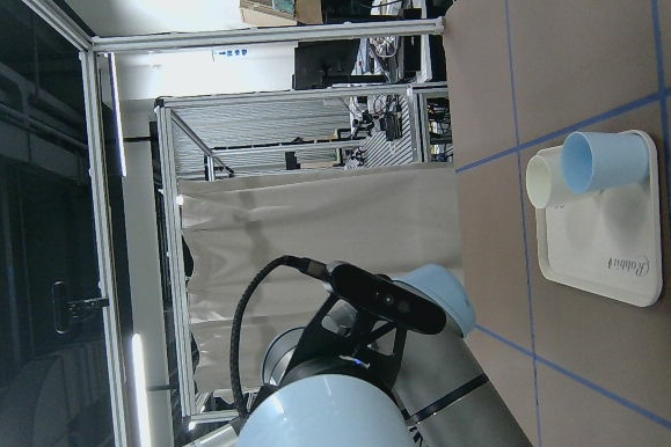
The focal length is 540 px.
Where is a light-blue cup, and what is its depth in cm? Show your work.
Location: (597, 161)
Edges: (604, 133), (604, 188)
Size in pixels = 188 − 133 = 55 px
Real size ≈ 6.4 cm
Distance = focal length × real size / size in pixels = 540 × 6.4 / 55 = 62.8 cm
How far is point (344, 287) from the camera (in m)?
0.347
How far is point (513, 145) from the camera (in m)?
1.035
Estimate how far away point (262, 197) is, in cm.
196.6
